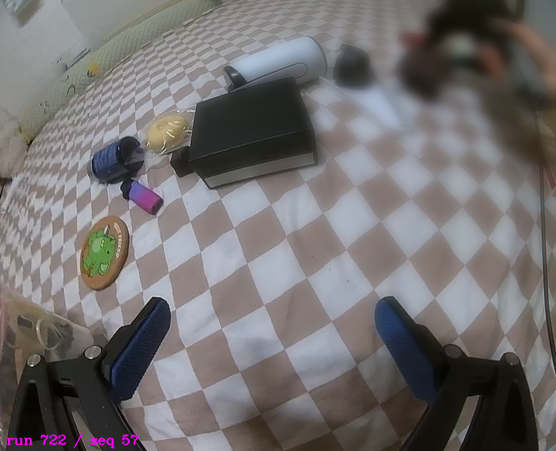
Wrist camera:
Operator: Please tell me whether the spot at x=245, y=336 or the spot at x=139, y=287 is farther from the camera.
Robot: The spot at x=139, y=287.
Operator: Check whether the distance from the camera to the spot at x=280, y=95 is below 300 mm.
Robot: Yes.
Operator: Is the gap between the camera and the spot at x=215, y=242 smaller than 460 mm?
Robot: Yes.
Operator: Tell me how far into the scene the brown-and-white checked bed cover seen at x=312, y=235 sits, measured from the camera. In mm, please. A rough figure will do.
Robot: 201 mm.
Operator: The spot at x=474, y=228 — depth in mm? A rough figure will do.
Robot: 168 mm.
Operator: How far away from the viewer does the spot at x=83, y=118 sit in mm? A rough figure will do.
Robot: 465 mm.
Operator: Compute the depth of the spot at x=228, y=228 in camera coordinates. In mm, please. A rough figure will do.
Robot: 224 mm.
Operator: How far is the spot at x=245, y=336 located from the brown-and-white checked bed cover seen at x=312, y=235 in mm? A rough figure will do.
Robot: 97 mm.
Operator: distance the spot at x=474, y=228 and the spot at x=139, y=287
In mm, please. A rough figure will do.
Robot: 330 mm.
